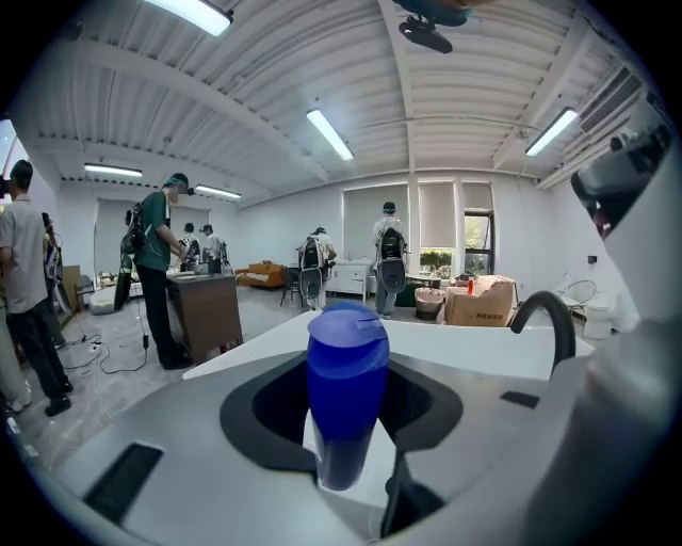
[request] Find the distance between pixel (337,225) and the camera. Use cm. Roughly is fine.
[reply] 390 cm.
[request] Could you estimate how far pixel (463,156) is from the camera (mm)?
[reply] 2298 mm.
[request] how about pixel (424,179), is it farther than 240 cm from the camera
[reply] Yes.
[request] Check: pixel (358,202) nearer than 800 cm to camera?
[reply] Yes.
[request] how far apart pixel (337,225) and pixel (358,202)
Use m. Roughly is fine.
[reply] 0.78 m.
